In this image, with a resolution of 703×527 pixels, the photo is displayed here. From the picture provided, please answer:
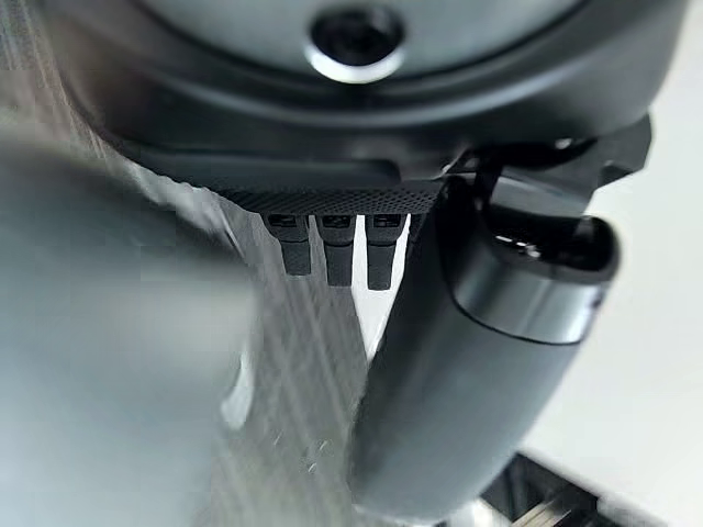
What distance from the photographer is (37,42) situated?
442 millimetres

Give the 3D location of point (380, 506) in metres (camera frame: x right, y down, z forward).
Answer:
(0.003, 0.061, 0.089)

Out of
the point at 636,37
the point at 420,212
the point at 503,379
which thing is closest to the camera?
the point at 636,37

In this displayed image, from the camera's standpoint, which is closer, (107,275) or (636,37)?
(636,37)

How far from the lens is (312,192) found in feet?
0.299

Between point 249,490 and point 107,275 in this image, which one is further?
point 249,490

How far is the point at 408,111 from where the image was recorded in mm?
46

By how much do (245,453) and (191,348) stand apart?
1.935 ft

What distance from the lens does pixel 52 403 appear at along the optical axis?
119mm

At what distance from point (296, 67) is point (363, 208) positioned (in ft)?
0.202

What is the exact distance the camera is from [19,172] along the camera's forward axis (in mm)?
121

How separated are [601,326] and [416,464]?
0.779ft

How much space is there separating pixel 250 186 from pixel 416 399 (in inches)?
2.14

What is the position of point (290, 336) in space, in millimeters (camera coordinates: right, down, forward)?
(-153, 119, 659)

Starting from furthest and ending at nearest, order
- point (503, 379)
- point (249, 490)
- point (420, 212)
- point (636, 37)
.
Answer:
point (249, 490), point (420, 212), point (503, 379), point (636, 37)

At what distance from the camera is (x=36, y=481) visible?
11.6cm

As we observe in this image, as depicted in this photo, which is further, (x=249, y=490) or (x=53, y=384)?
(x=249, y=490)

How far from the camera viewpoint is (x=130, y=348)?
0.136 meters

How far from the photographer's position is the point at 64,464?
0.397 ft

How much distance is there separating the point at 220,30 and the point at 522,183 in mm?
46

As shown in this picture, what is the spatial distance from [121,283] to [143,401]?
50 mm

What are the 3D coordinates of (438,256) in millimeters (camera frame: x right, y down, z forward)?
(13, -4, 59)

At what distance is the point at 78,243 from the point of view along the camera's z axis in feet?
0.413
